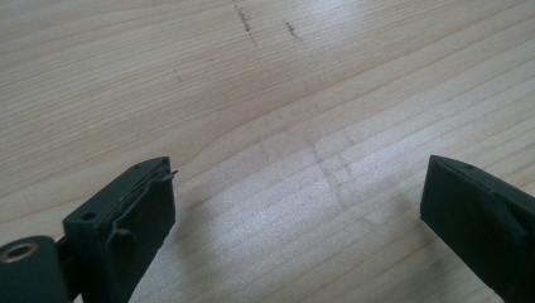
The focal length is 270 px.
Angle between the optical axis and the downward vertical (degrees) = 25 degrees
